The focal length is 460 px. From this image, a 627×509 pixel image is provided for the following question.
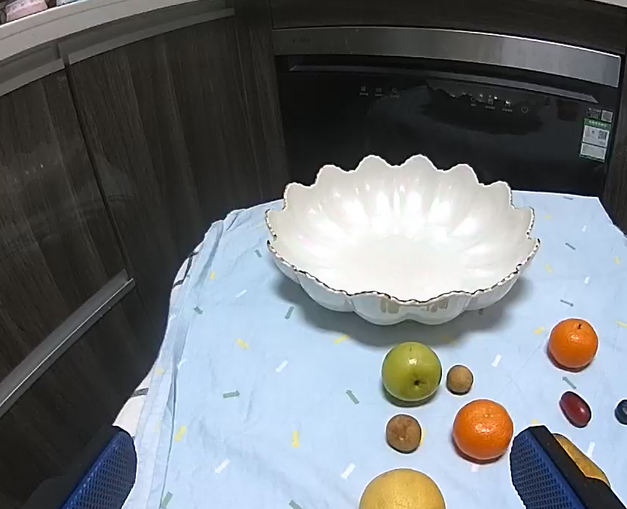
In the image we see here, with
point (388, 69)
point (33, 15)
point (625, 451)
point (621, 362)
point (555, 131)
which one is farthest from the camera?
point (388, 69)

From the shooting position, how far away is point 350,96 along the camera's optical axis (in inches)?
30.04

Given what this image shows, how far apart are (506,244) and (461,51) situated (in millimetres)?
342

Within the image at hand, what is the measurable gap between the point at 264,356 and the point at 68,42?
44.4cm

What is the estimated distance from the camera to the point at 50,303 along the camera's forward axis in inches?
20.67

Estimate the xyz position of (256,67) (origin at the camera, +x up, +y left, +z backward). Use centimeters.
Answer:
(35.0, 10.6, -79.7)

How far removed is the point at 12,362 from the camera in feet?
1.56

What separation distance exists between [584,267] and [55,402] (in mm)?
708

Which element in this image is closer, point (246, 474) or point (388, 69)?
point (246, 474)

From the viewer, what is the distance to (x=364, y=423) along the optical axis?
13.32 inches

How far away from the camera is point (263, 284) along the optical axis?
1.615 ft

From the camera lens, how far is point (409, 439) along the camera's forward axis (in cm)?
30.5

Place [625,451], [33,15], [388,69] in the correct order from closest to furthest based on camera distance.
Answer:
1. [625,451]
2. [33,15]
3. [388,69]

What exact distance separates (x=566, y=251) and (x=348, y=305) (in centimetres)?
30.0

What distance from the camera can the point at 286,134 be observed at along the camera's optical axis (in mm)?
869

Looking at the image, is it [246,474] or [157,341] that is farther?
[157,341]

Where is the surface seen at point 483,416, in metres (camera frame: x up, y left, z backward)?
(-0.113, -0.121, -0.293)

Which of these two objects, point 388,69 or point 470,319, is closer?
point 470,319

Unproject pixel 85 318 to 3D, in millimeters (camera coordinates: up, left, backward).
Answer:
(-84, 323, -583)

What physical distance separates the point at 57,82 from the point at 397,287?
18.43 inches

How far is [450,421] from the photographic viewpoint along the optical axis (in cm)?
33.0

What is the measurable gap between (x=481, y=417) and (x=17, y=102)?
56.0cm

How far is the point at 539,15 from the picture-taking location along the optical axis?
53.7 cm
